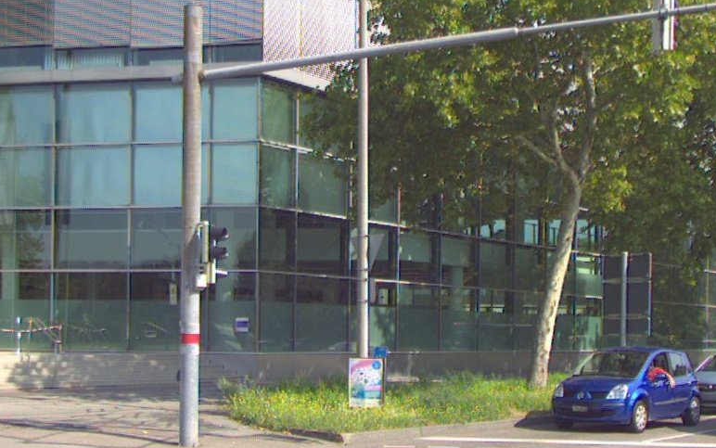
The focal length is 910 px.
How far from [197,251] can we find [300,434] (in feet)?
10.9

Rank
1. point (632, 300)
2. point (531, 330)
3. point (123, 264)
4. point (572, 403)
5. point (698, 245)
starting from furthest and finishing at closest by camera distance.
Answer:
point (698, 245)
point (123, 264)
point (632, 300)
point (531, 330)
point (572, 403)

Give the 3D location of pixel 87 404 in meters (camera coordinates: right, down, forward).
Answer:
(-5.25, 3.35, 17.11)

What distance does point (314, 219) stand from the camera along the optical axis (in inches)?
1594

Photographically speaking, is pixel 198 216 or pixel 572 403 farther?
pixel 572 403

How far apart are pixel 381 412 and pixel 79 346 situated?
14413 millimetres

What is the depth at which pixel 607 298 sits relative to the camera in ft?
89.9

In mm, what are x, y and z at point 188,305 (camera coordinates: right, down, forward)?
(-2499, 1140, 13206)

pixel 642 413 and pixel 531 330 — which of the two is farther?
pixel 531 330

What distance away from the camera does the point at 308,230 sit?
132 ft

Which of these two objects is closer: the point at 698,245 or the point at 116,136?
the point at 116,136

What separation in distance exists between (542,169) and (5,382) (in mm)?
15538

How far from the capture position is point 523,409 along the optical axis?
1862cm

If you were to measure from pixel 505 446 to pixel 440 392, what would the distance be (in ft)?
12.4

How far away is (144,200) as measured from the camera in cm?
2890

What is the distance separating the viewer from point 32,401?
17.2 metres

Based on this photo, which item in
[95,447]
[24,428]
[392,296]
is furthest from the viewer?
[392,296]

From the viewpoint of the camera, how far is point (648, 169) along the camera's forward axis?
32.9 meters

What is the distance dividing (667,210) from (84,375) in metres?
23.1

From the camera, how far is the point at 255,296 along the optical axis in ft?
92.9

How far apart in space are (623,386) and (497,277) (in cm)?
3065

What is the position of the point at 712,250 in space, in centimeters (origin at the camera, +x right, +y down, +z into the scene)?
(1463, 118, 3927)

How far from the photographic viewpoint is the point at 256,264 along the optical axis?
2845 centimetres
